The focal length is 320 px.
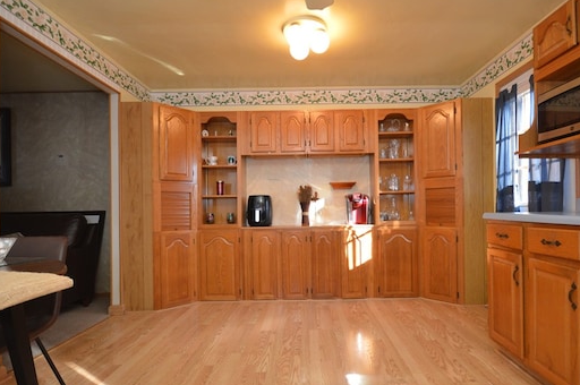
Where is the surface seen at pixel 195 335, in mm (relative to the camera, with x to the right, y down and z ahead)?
(-762, 1172, 2620)

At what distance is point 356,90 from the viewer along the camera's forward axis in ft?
13.2

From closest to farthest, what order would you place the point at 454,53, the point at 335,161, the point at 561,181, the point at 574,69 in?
the point at 574,69
the point at 561,181
the point at 454,53
the point at 335,161

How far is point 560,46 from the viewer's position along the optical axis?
5.93 feet

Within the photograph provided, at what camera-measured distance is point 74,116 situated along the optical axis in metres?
4.32

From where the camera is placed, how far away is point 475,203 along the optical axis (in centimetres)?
319

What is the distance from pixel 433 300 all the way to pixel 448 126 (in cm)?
189

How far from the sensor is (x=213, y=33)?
2.90 metres

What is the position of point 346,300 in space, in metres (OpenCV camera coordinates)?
(0.64, 1.22, 3.50)

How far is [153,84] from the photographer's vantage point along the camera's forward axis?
4.05 metres

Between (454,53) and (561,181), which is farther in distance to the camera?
(454,53)

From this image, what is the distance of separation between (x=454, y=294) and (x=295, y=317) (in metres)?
1.69

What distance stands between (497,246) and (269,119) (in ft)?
8.89

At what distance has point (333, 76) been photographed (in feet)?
12.2

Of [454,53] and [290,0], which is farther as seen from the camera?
[454,53]

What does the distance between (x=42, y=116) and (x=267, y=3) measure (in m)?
3.52

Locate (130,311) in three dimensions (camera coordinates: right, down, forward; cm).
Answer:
(-162, 123, 336)

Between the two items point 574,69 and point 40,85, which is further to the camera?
point 40,85

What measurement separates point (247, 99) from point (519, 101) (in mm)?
2949

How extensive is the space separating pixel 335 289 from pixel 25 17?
11.5ft

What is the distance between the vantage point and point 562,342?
56.2 inches

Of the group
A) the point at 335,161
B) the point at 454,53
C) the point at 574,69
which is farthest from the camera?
the point at 335,161

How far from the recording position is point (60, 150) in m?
4.33
